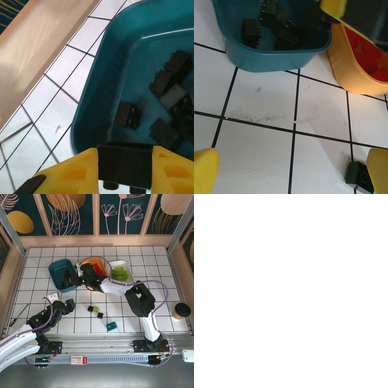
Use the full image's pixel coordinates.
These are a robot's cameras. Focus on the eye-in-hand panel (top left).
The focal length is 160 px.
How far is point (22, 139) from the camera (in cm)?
35.1
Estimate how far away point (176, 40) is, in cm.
25.4
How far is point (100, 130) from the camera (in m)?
0.23
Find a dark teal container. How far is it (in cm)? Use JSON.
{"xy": [113, 93], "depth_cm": 25.9}
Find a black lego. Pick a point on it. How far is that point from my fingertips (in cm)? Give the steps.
Where the fingertips would meet: at (124, 157), depth ~ 9.3 cm
Black lego: at (125, 166), depth ~ 8.5 cm
Ahead = object depth - fingertip depth = 8.5 - 9.3 = -0.8 cm
Right of the fingertips ~ 0.0 cm
Down from the fingertips ~ 0.2 cm
Total distance = sqrt(ahead**2 + right**2 + down**2) = sqrt((-0.8)**2 + 0.0**2 + 0.2**2) = 0.8 cm
